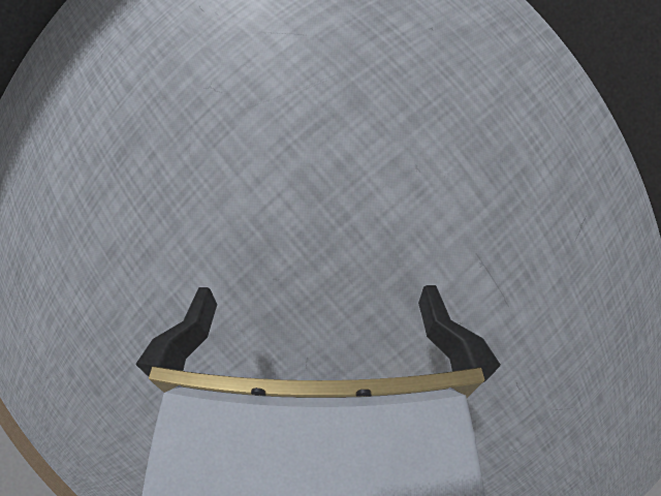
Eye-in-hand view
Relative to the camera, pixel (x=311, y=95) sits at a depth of 5.8 inches.
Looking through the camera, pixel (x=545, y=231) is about 5.9 inches away.
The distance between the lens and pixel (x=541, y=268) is 6.0 inches.
